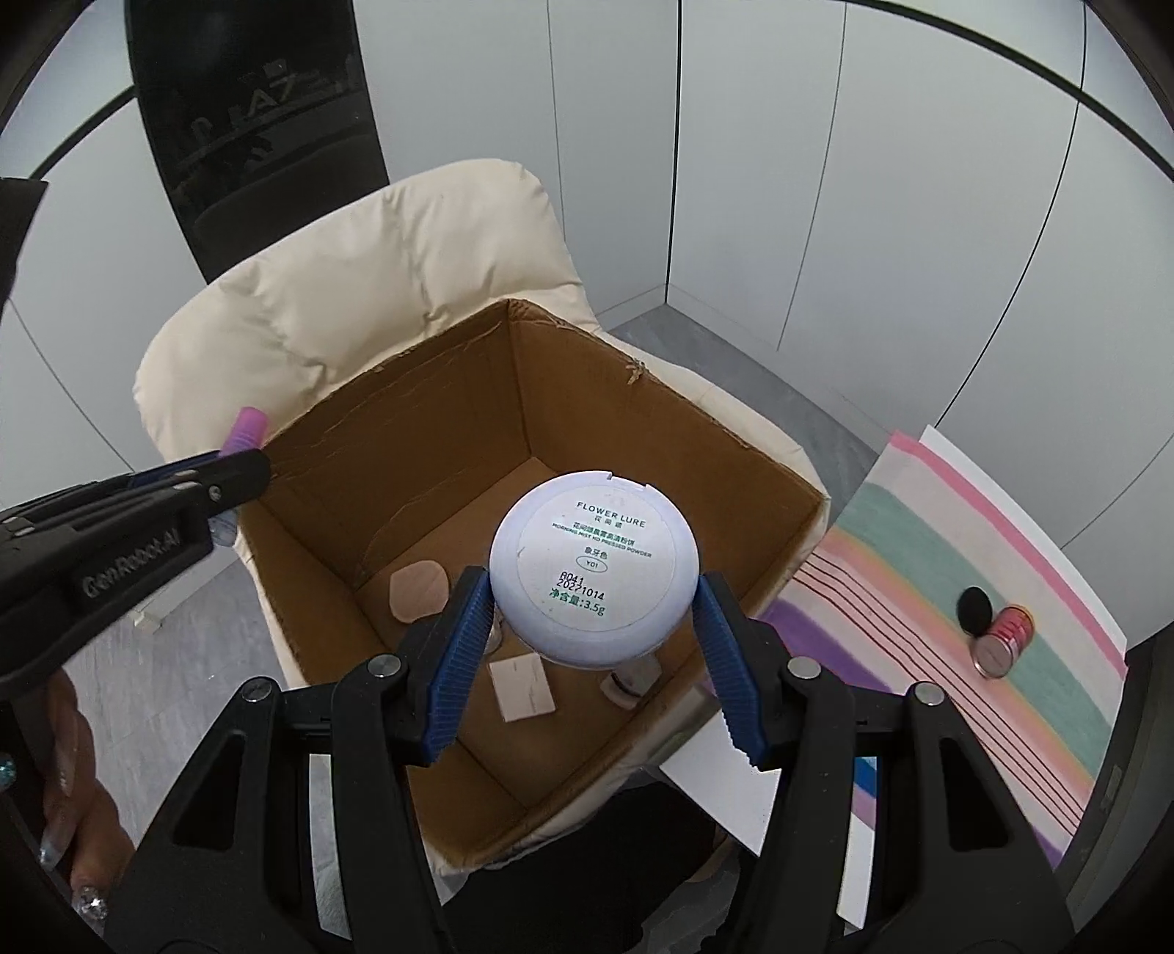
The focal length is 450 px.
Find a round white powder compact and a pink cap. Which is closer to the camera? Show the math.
Round white powder compact: pixel (593, 561), depth ≈ 11.3 cm
Pink cap: pixel (246, 435), depth ≈ 15.8 cm
Compare the depths: 11.3 < 15.8
Closer: round white powder compact
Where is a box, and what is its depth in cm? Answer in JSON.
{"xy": [409, 465], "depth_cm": 40.1}
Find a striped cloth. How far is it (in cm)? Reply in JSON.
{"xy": [919, 534], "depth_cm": 40.2}
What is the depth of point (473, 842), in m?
0.17
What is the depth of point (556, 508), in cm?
12.2
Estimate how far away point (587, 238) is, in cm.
104.0
